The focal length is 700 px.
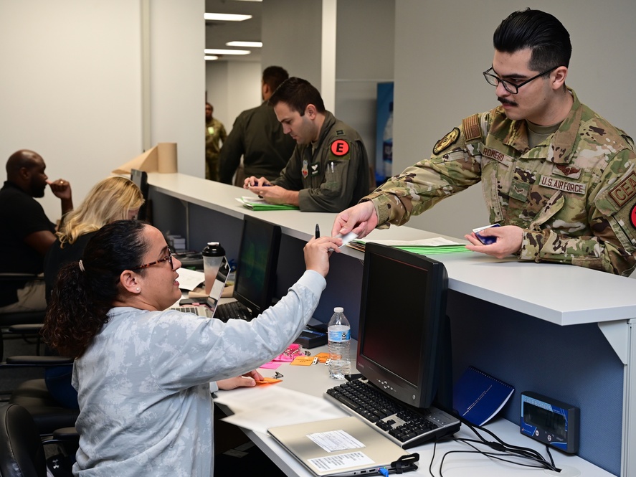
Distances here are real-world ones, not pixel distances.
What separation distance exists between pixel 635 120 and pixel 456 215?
142cm

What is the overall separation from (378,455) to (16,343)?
143 inches

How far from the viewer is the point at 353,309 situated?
2.40 meters

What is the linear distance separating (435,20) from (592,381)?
3664 mm

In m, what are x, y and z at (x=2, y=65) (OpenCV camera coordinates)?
(-2.13, -1.16, 4.69)

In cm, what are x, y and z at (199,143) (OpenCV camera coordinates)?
(-90, -72, 529)

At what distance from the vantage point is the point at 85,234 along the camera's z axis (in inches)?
110

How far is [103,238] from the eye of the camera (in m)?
1.65

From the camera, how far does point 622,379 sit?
54.4 inches

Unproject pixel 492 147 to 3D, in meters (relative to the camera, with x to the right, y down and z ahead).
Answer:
(0.49, -0.26, 1.97)

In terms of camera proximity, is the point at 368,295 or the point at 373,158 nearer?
the point at 368,295

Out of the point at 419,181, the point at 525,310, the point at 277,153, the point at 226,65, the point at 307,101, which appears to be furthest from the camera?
the point at 226,65

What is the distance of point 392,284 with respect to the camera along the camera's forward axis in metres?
1.73

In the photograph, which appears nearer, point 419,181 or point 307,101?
point 419,181

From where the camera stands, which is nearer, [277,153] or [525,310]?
[525,310]

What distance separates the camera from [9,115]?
4.76 m

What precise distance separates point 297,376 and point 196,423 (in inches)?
18.1

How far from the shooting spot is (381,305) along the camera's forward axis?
1798 millimetres

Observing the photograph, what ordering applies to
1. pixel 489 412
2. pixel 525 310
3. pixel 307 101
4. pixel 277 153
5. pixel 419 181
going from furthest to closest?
1. pixel 277 153
2. pixel 307 101
3. pixel 419 181
4. pixel 489 412
5. pixel 525 310

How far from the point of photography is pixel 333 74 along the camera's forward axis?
5052 millimetres

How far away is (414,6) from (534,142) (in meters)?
3.32

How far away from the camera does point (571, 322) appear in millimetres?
1232

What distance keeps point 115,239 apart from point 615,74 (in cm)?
273
